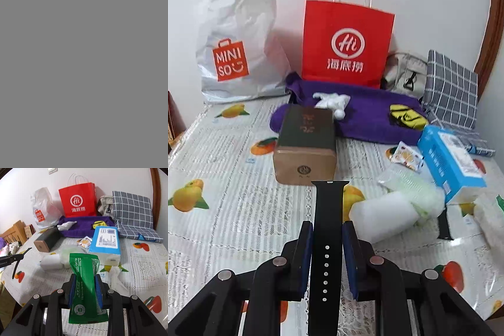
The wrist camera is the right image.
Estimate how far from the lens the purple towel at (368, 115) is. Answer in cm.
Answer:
42.2cm.
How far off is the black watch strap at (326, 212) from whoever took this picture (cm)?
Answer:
About 11.7cm from the camera.
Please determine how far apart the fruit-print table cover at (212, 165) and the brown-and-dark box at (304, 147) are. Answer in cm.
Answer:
About 17.4cm, straight-line.
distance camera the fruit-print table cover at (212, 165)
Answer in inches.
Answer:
The fruit-print table cover at (212, 165) sits about 10.0in away.
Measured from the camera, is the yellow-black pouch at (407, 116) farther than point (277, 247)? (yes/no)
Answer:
Yes.
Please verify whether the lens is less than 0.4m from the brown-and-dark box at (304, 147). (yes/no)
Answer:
Yes.
